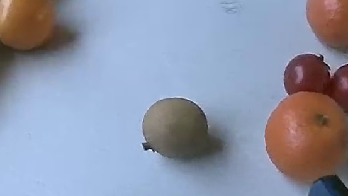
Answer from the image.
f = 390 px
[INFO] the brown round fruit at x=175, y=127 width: 27 mm.
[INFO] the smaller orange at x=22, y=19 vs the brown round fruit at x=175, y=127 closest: The brown round fruit.
